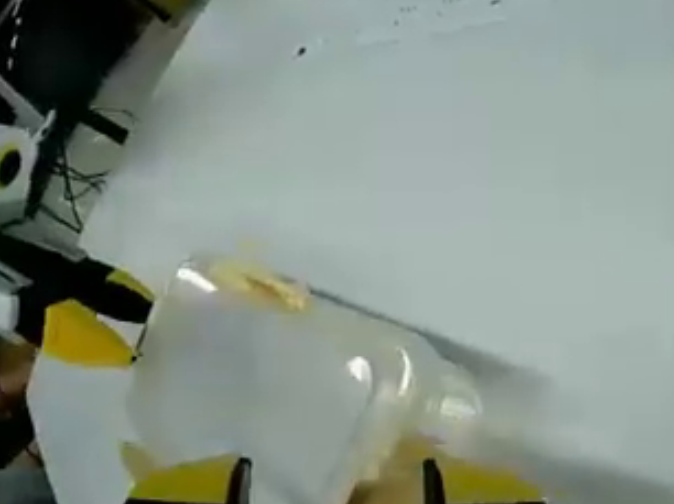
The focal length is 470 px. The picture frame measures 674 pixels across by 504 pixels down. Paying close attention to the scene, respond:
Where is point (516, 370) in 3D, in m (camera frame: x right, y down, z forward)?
(0.077, 0.051, 0.186)

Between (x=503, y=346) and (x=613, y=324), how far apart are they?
51 millimetres

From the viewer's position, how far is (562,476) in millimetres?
153

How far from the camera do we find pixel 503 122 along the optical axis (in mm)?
241

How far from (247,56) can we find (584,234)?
1.571 ft

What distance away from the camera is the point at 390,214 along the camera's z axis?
0.272 meters

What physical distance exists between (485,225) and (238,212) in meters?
0.227

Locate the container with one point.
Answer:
(276, 397)

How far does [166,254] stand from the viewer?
1.508 feet

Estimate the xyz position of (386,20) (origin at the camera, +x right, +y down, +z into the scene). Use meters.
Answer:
(0.043, -0.197, 0.360)

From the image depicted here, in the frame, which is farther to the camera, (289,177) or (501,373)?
(289,177)

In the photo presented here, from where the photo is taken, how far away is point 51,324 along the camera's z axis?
0.639 feet

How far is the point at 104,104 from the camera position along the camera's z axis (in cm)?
478.9

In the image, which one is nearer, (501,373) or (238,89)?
(501,373)

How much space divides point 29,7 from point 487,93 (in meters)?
6.299

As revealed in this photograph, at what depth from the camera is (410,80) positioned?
30.7 cm

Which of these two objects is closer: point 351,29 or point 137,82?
point 351,29

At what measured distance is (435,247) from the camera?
0.241 m
